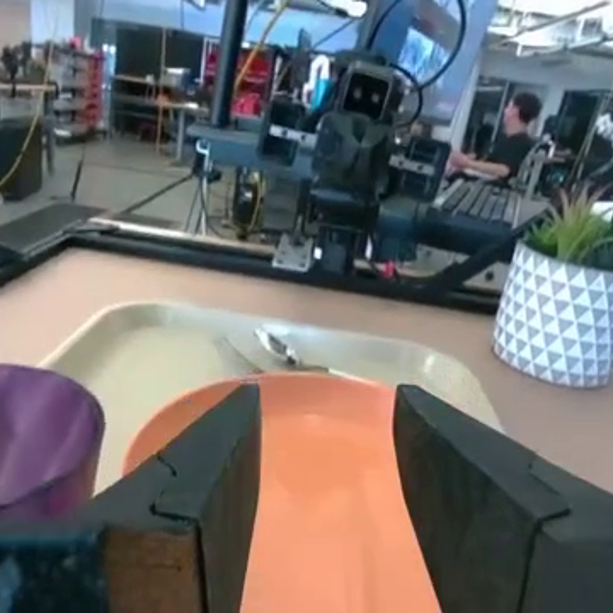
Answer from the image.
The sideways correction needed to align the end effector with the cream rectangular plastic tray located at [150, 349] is 128 millimetres left.
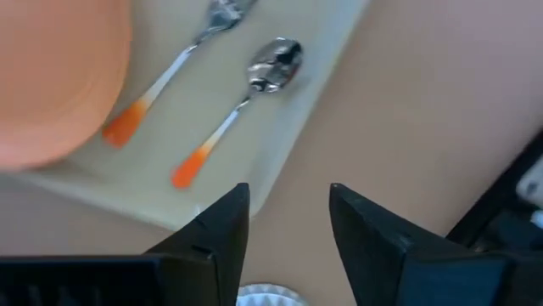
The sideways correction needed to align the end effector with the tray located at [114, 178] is 171 millimetres left.
